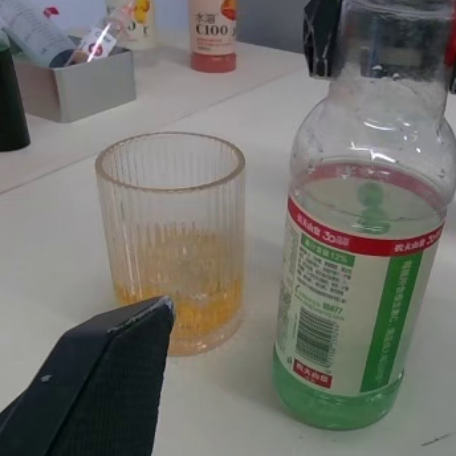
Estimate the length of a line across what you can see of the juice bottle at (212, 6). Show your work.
Real size ≈ 6.1 cm
Endpoints: (188, 6), (236, 6)
Size in pixels = 236 - 188 = 48 px
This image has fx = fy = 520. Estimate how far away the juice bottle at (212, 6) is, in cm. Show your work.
Distance from the camera = focal length × real size / size in pixels = 520 × 6.1 / 48 = 66.1 cm
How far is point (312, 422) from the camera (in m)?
0.233
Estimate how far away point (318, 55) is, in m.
0.190
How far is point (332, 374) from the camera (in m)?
0.221
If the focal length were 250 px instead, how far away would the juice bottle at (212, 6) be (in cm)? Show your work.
Distance from the camera = focal length × real size / size in pixels = 250 × 6.1 / 48 = 31.8 cm
